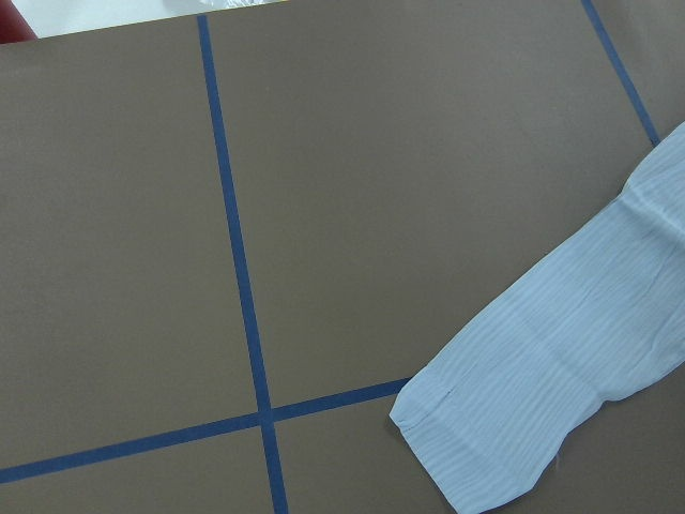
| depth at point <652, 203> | 444 mm |
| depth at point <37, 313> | 398 mm |
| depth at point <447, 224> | 434 mm |
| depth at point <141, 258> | 416 mm |
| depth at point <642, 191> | 448 mm |
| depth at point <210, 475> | 363 mm |
